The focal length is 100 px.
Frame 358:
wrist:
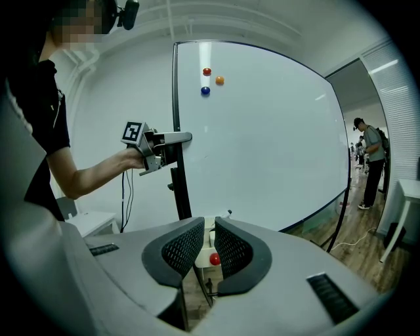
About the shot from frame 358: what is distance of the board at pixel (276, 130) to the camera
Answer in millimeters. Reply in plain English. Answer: Roughly 315 millimetres from the viewpoint.
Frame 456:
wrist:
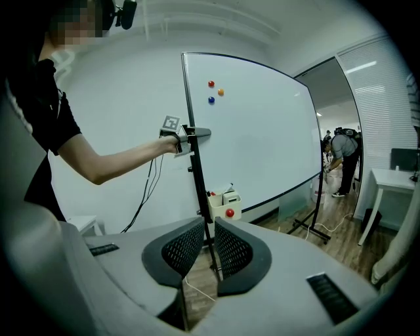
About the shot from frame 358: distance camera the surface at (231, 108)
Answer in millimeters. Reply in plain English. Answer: It's about 290 millimetres away.
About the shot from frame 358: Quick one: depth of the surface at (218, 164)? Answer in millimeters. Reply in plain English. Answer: Close to 291 millimetres.
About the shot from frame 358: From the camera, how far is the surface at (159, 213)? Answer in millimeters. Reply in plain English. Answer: It's roughly 853 millimetres from the lens.
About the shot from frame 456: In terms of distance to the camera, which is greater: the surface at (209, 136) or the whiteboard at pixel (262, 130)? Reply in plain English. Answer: The whiteboard at pixel (262, 130) lies farther out.
